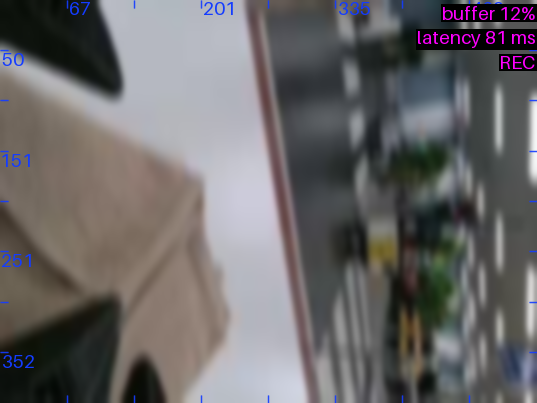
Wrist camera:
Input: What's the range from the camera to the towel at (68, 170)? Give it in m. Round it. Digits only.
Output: 0.2
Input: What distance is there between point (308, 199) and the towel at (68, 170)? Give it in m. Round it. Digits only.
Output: 3.7
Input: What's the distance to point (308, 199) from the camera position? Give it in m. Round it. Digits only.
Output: 3.9
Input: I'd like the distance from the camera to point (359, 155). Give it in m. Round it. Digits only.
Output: 7.2
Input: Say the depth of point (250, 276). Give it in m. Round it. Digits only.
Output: 0.5
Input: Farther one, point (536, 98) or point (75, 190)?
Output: point (536, 98)
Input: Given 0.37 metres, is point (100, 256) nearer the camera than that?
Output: Yep
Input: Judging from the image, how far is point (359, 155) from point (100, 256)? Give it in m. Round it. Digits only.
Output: 7.3
